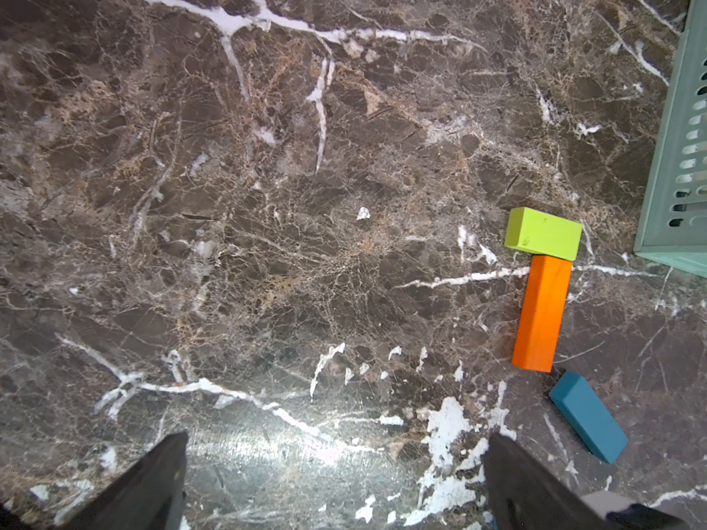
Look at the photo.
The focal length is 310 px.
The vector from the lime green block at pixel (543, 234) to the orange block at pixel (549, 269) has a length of 2.8 cm.
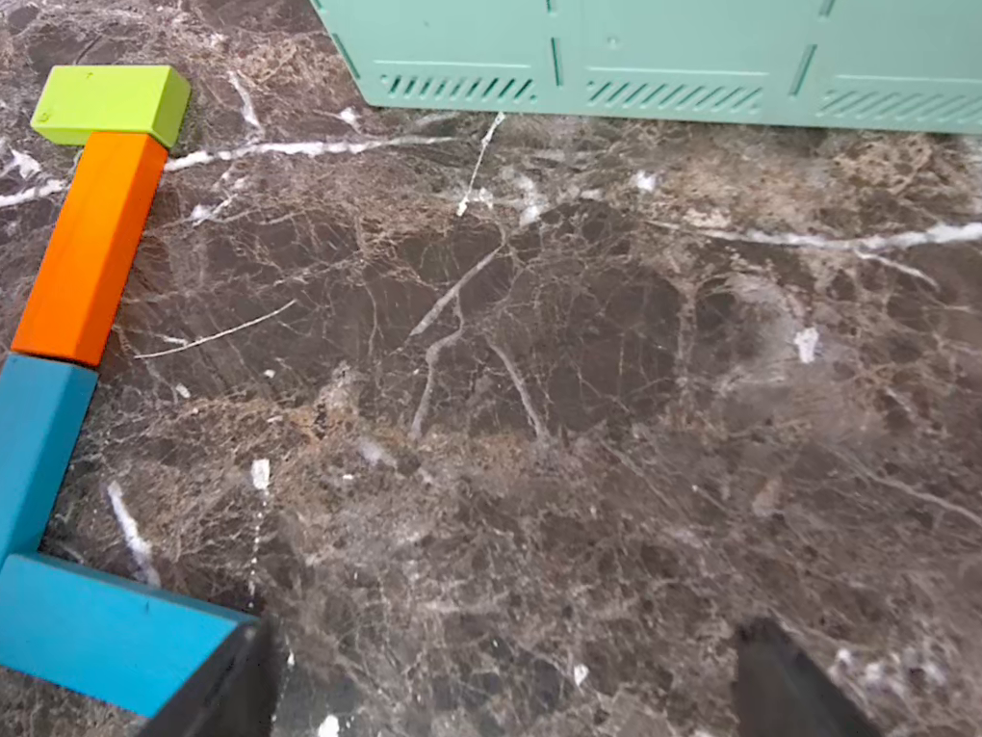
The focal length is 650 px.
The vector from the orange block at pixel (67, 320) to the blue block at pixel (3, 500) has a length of 6.1 cm.
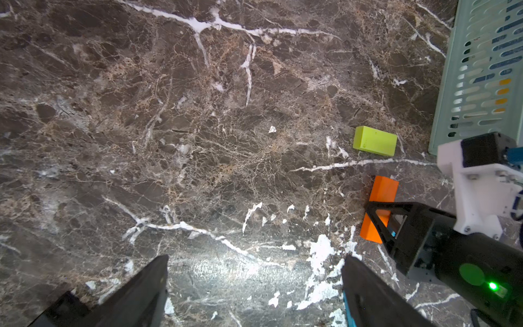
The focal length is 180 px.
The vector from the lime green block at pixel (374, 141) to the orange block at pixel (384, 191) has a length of 7.0 cm.
